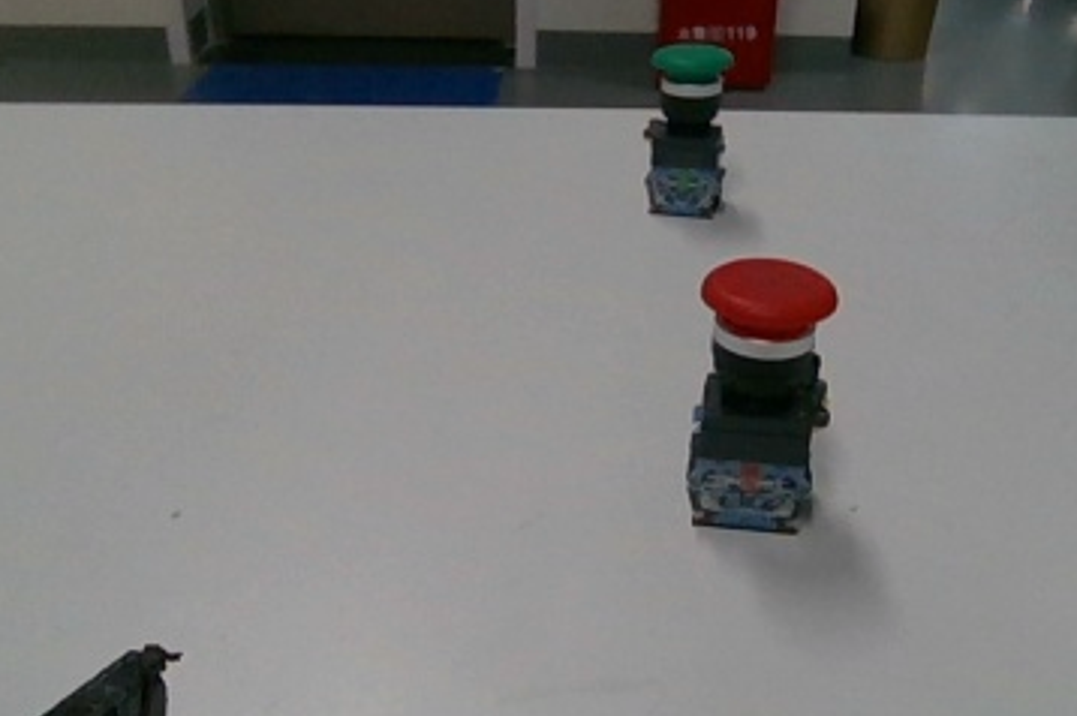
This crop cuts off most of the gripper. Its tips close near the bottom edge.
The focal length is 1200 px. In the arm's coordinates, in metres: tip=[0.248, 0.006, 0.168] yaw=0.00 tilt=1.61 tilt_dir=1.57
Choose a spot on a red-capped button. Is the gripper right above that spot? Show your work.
Red-capped button: pixel (759, 401)
Where the gripper would land: below the picture
Gap right in the picture ≈ 0.049 m
Gap up in the picture ≈ 0.225 m
Picture right, in the arm's axes = (cos(yaw), sin(yaw)) = (cos(0.00), sin(0.00)) = (1.000, 0.000)
Picture up, in the arm's axes = (-sin(yaw), cos(yaw)) = (0.000, 1.000)
Move = gap right * picture right + gap up * picture up = 0.049 * (1.000, 0.000) + 0.225 * (0.000, 1.000) = (0.049, 0.225) m
Target = tip + move = (0.248, 0.006) + (0.049, 0.225) = (0.297, 0.231) m
Length of the move = sqrt(0.049^2 + 0.225^2) = 0.230 m
Lined up (within 0.02 m)? 0.230 >= 0.02, so no
